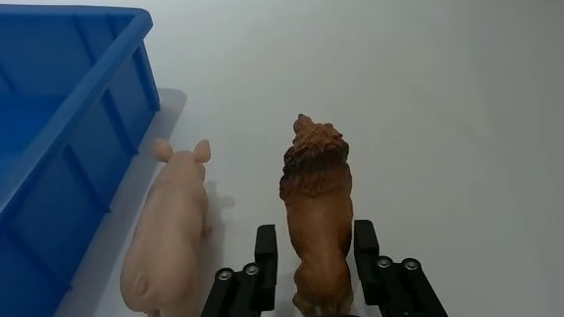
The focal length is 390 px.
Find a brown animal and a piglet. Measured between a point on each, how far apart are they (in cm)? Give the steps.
Brown animal: pixel (316, 184), depth ≈ 16.4 cm
Piglet: pixel (161, 284), depth ≈ 14.4 cm
Gap across the image ≈ 6.9 cm
Depth gap = 16.4 − 14.4 = 2.0 cm
Distance = √(gap across the image² + depth gap²) = √(6.9² + 2.0²) = 7.2 cm
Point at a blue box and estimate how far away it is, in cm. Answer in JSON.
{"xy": [76, 102], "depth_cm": 19.0}
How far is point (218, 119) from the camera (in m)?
0.29
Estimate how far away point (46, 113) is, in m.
0.29
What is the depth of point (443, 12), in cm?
41.6
